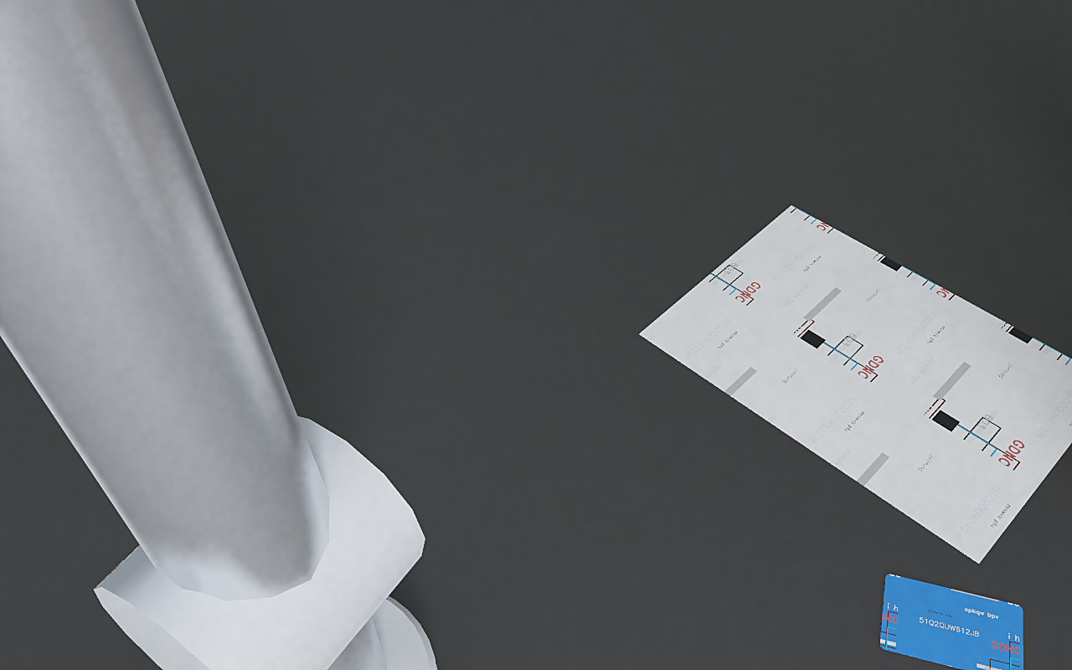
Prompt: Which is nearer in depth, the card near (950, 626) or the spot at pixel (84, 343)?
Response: The spot at pixel (84, 343)

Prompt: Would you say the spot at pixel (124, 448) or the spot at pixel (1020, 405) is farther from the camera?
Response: The spot at pixel (1020, 405)

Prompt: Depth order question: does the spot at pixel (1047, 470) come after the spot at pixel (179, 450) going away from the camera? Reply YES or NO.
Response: YES

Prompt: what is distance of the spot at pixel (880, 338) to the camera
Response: Approx. 817 mm

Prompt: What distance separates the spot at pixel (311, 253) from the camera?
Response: Approx. 895 mm

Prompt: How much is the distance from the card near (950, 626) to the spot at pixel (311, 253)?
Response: Approx. 579 mm

